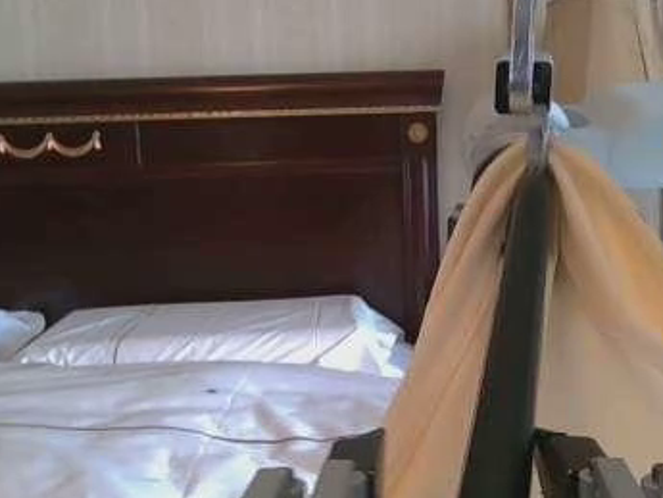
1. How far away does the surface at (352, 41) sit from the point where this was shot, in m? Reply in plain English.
It's 1.84 metres away.
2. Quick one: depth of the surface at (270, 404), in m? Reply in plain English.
Close to 1.04 metres.
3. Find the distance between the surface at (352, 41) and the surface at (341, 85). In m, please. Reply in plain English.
That's roughly 0.13 metres.
